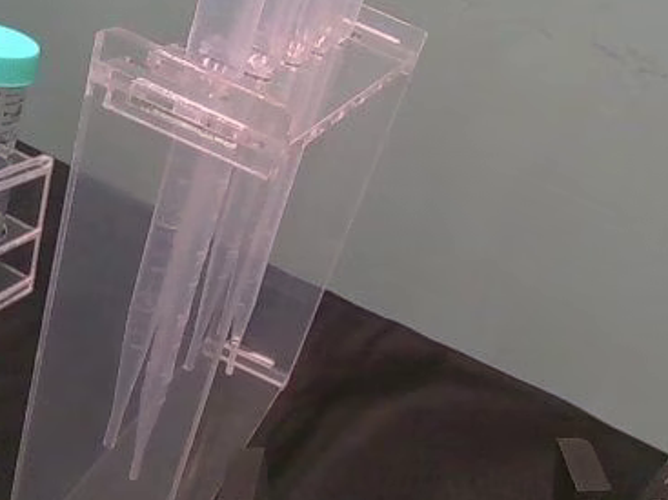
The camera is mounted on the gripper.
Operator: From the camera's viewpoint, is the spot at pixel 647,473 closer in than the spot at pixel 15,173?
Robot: No
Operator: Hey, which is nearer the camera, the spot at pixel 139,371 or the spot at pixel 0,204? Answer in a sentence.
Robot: When the spot at pixel 139,371 and the spot at pixel 0,204 are compared by distance to the camera, the closer is the spot at pixel 139,371.
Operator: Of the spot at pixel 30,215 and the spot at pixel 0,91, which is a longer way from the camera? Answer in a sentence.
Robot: Of the spot at pixel 30,215 and the spot at pixel 0,91, the camera is farther from the spot at pixel 30,215.
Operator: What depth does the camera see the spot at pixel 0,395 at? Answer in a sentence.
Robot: The distance between the camera and the spot at pixel 0,395 comes out to 30.5 cm.
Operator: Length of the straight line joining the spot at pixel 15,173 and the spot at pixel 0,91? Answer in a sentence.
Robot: The distance of the spot at pixel 15,173 from the spot at pixel 0,91 is about 3.8 cm.
